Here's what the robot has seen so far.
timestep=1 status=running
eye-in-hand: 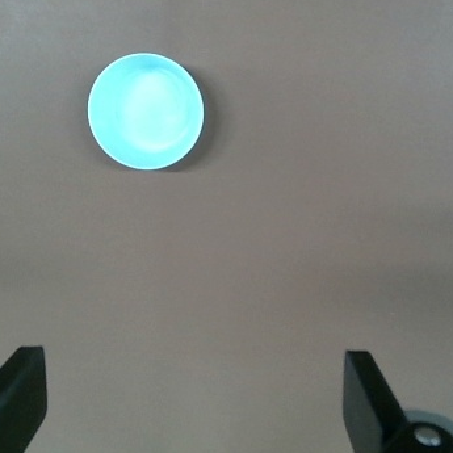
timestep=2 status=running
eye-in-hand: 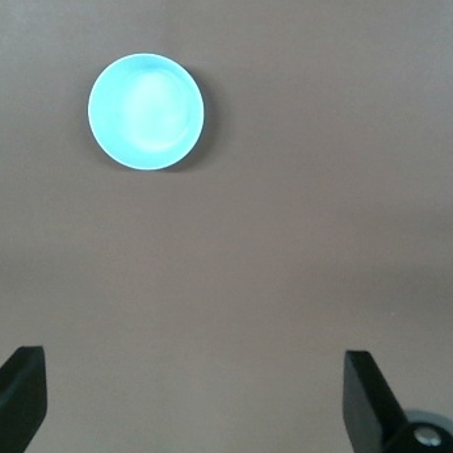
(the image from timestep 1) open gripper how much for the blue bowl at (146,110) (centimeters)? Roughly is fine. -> 12 cm
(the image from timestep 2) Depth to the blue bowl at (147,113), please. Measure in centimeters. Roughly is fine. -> 56 cm
